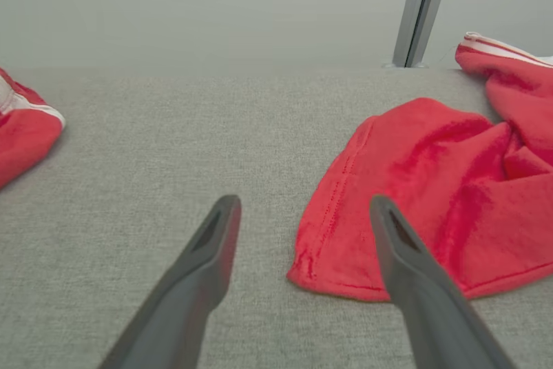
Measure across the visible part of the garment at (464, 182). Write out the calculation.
Actual size ~ 13.6 cm
Opposite edges: (412, 101), (528, 282)
Size in the image = sqrt((528 - 412)**2 + (282 - 101)**2) = 215 px
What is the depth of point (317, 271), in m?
0.174
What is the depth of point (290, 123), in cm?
27.9
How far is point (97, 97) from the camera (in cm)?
30.7
